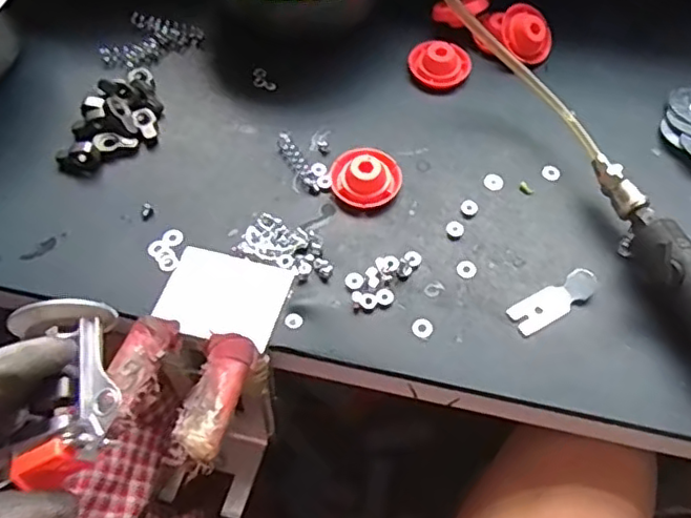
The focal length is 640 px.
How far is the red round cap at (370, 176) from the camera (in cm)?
46.5
